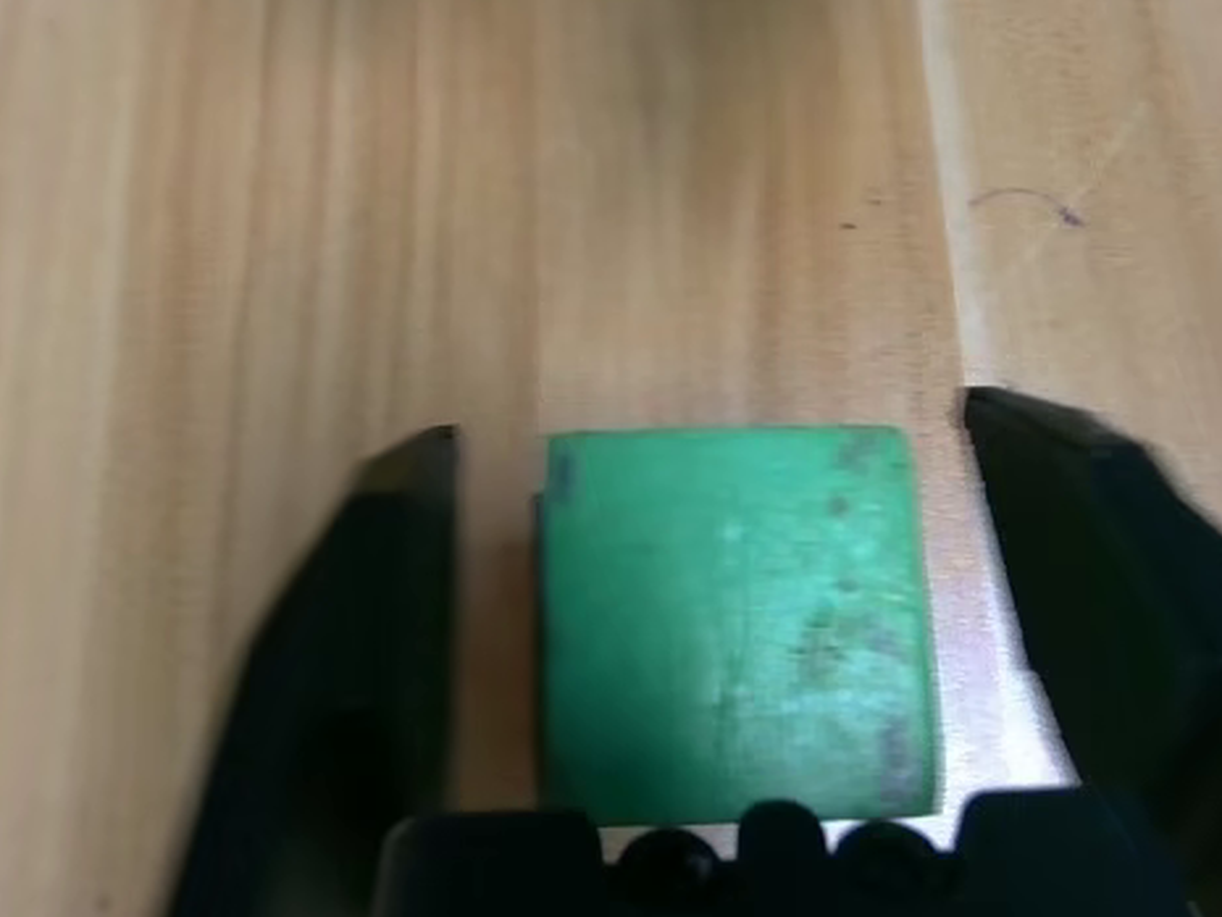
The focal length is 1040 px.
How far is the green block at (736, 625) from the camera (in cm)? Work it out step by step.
Actual size ≈ 4.3 cm
Endpoints: (544, 630), (925, 622)
Size in pixels = √((925 − 544)² + (630 − 622)²) = 381 px
Depth = focal length × actual size ÷ size in pixels = 1040 × 4.3 ÷ 381 = 11.7 cm
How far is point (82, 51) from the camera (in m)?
0.22
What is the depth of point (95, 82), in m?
0.21
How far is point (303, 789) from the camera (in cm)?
7.5
